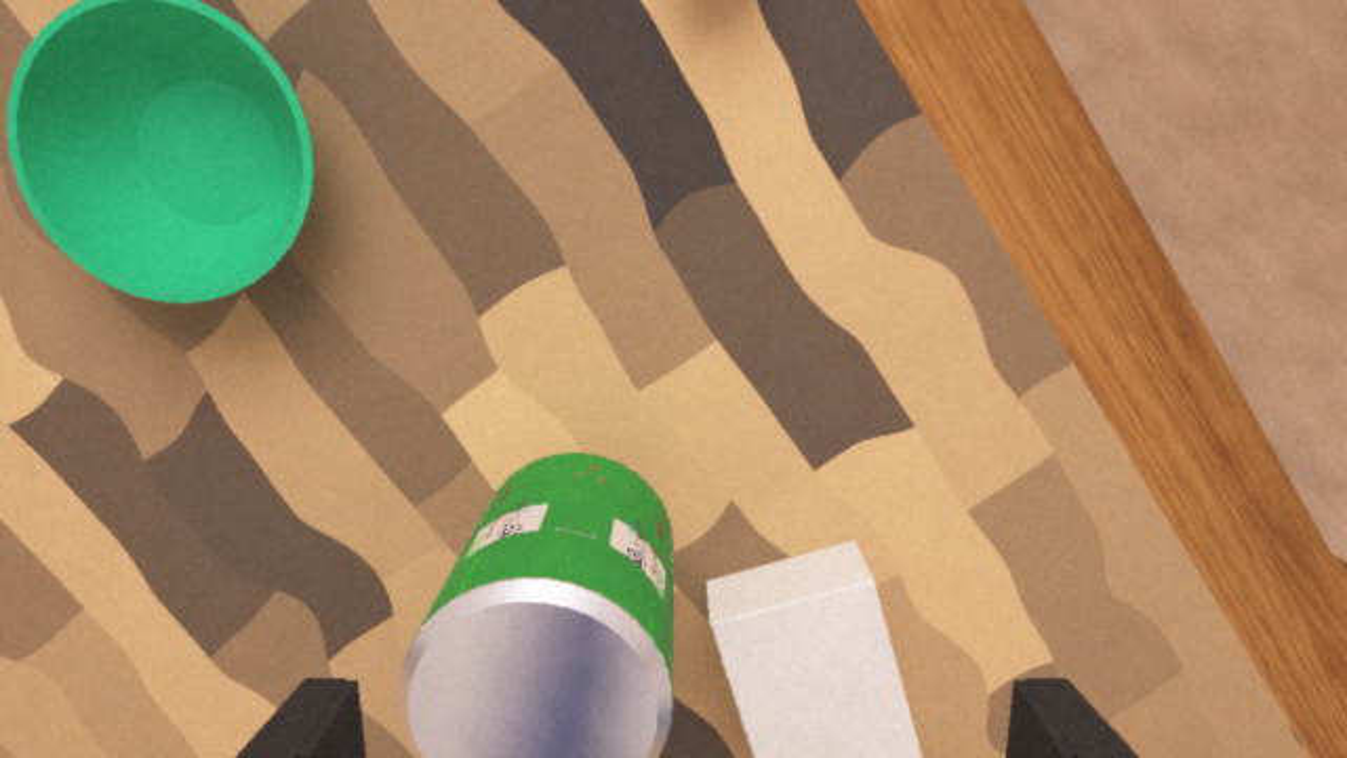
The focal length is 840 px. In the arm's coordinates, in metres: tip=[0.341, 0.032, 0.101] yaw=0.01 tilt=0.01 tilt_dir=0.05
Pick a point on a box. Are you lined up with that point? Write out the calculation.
Box: at (811, 660)
Where the gripper would land: (678, 408)
Gap right in the picture ≈ 0.048 m
Gap up in the picture ≈ -0.085 m
Picture right, in the arm's axes = (cos(yaw), sin(yaw)) = (cos(0.01), sin(0.01)) = (1.000, 0.010)
Picture up, in the arm's axes = (-sin(yaw), cos(yaw)) = (-0.010, 1.000)
Move = gap right · picture right + gap up · picture up = 0.048 · (1.000, 0.010) + (-0.085) · (-0.010, 1.000) = (0.049, -0.085) m
Target = tip + move = (0.341, 0.032) + (0.049, -0.085) = (0.390, -0.053) m
Length of the move = √(0.049² + (-0.085)²) = 0.098 m
Lined up (within 0.02 m)? 0.098 ≥ 0.02, so no
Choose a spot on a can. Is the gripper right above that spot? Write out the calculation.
Can: at (550, 624)
Where the gripper would land: (678, 408)
Gap right in the picture ≈ -0.033 m
Gap up in the picture ≈ -0.027 m
Picture right, in the arm's axes = (cos(yaw), sin(yaw)) = (cos(0.01), sin(0.01)) = (1.000, 0.010)
Picture up, in the arm's axes = (-sin(yaw), cos(yaw)) = (-0.010, 1.000)
Move = gap right · picture right + gap up · picture up = -0.033 · (1.000, 0.010) + (-0.027) · (-0.010, 1.000) = (-0.033, -0.027) m
Target = tip + move = (0.341, 0.032) + (-0.033, -0.027) = (0.308, 0.005) m
Length of the move = √((-0.033)² + (-0.027)²) = 0.043 m
Lined up (within 0.02 m)? 0.043 ≥ 0.02, so no
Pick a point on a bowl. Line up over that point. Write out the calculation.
Bowl: at (161, 148)
Where the gripper would land: (678, 408)
Gap right in the picture ≈ -0.178 m
Gap up in the picture ≈ 0.096 m
Picture right, in the arm's axes = (cos(yaw), sin(yaw)) = (cos(0.01), sin(0.01)) = (1.000, 0.010)
Picture up, in the arm's axes = (-sin(yaw), cos(yaw)) = (-0.010, 1.000)
Move = gap right · picture right + gap up · picture up = -0.178 · (1.000, 0.010) + 0.096 · (-0.010, 1.000) = (-0.179, 0.094) m
Target = tip + move = (0.341, 0.032) + (-0.179, 0.094) = (0.162, 0.126) m
Length of the move = √((-0.179)² + 0.094²) = 0.202 m
Lined up before the move (within 0.02 m)? 0.202 ≥ 0.02, so no
